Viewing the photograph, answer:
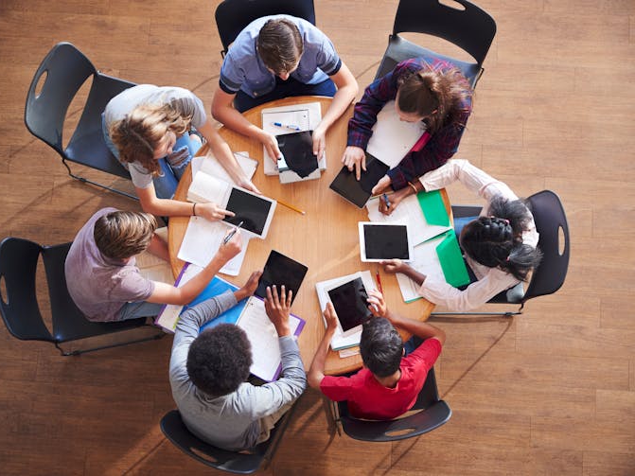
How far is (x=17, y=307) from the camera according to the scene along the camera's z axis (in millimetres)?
2153

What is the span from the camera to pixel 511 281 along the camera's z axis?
213 centimetres

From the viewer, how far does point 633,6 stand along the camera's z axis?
3.39m

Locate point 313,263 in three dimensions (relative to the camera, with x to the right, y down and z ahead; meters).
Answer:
(-0.02, 0.11, 2.17)

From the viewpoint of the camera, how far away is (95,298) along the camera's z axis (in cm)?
211

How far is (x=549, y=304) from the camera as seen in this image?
120 inches

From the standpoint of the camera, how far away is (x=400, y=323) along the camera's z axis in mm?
2128

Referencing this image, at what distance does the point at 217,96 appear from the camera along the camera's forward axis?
2347 mm

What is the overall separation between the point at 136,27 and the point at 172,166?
4.38 ft

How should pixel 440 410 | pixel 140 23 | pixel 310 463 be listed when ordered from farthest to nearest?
pixel 140 23
pixel 310 463
pixel 440 410

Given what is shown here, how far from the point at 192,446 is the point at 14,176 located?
2.16 metres

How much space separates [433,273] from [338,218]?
471mm

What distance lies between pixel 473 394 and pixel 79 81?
8.81 feet

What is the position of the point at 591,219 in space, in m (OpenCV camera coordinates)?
(1.65, -0.11, 3.14)

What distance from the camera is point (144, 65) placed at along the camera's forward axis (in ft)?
10.8

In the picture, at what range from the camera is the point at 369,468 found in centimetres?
281

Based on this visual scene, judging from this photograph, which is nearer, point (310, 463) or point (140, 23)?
point (310, 463)

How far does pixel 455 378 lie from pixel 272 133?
5.68 feet

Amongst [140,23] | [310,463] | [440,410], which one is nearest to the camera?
[440,410]

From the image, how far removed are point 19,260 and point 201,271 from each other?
82 centimetres

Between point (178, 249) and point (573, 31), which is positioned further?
point (573, 31)

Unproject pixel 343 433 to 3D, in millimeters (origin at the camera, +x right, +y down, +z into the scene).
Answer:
(140, 1084, 2841)
